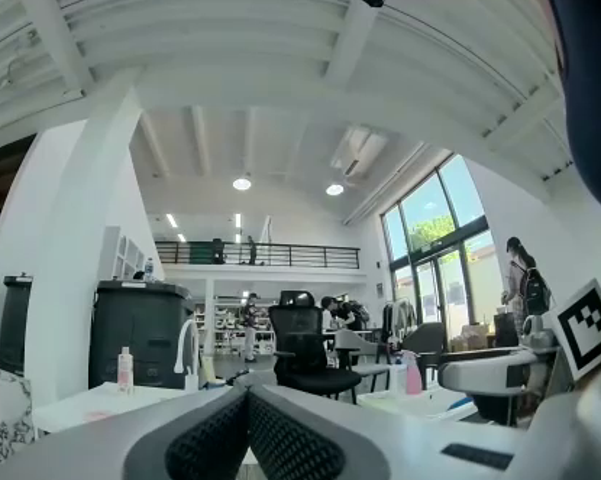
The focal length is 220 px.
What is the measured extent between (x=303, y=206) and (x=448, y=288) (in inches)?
187.81

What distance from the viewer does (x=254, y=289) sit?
21.244 feet

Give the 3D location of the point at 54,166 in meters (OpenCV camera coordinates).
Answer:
(-1.992, -0.766, 1.127)

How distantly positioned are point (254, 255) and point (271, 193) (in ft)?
7.03

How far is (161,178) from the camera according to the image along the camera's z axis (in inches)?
241.95

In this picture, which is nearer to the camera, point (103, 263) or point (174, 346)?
point (174, 346)

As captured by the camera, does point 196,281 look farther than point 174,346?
Yes

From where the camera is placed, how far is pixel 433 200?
554.4 centimetres

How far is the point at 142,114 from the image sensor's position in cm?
413.3

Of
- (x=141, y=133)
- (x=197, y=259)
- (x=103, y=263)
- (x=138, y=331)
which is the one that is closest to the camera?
(x=138, y=331)

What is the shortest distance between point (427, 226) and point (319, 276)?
3.30 metres

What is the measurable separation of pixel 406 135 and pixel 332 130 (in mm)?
4096

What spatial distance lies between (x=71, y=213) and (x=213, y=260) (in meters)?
5.67

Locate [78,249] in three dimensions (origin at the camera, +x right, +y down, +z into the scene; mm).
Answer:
(-999, -5, 687)

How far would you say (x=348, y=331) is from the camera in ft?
6.95

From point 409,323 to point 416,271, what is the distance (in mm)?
1420

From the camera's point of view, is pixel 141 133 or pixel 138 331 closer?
pixel 138 331

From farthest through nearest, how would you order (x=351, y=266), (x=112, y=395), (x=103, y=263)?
(x=351, y=266)
(x=103, y=263)
(x=112, y=395)

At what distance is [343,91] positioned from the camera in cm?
153.0

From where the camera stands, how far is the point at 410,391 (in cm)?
85.9

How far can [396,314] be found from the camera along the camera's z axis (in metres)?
5.62

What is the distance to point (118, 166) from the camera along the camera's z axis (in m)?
1.03

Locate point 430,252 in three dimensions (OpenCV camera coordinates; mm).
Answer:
(3305, 215, 5427)
